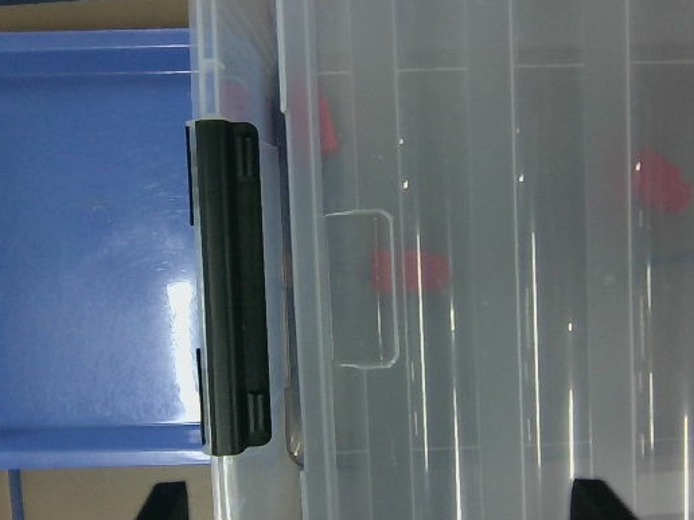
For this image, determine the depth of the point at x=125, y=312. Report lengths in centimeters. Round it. around 50 centimeters
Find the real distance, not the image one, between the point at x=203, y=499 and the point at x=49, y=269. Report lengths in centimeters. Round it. around 23 centimeters
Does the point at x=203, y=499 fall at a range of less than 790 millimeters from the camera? yes
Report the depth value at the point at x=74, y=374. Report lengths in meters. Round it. around 0.51 meters
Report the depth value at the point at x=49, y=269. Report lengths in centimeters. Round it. around 50 centimeters
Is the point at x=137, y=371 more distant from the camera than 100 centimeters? no
